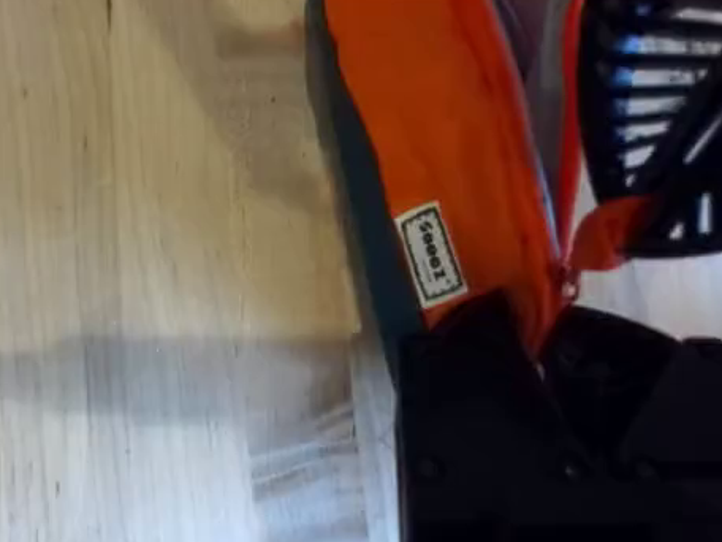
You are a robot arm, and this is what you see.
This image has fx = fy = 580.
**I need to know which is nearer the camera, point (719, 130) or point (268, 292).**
It's point (719, 130).

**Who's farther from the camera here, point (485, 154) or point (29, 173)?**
I think point (29, 173).

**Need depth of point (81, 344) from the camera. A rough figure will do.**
Approximately 240 mm.

